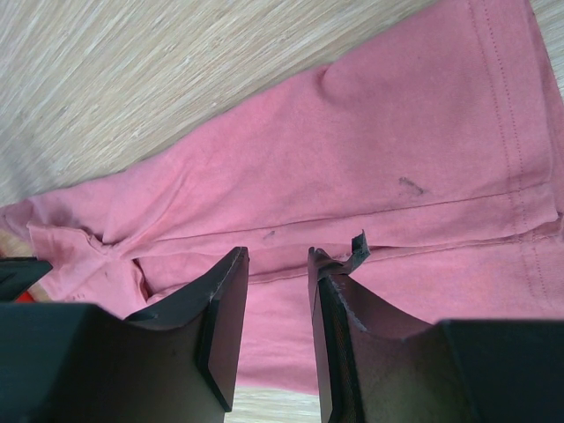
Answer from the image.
The distance from the fingertips to the pink cloth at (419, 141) is 0.122 m.
